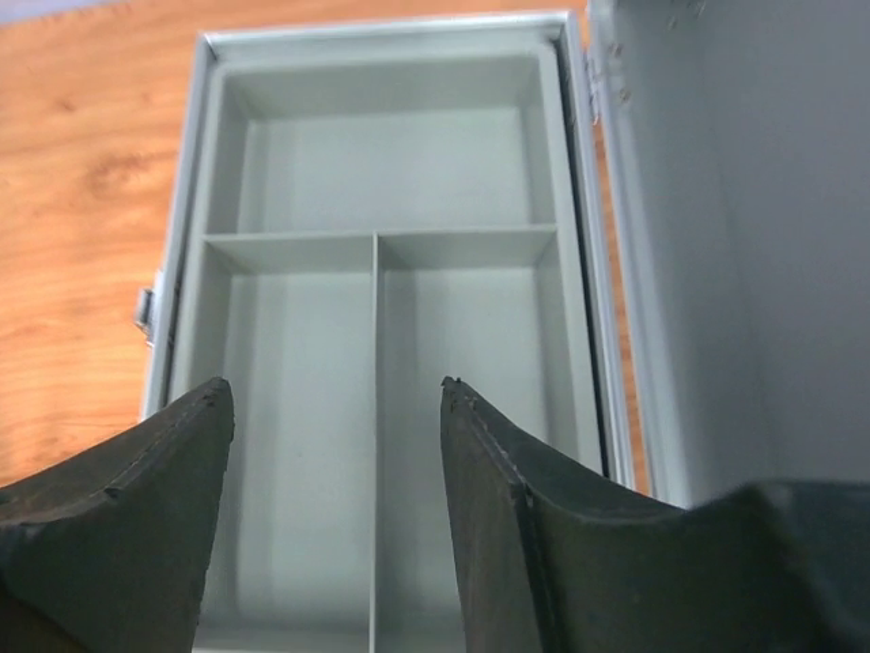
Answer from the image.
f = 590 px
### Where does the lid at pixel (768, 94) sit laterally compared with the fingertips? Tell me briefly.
My estimate is 5.2 inches to the right.

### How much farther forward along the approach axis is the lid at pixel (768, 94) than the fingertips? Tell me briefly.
Close to 3.3 inches.

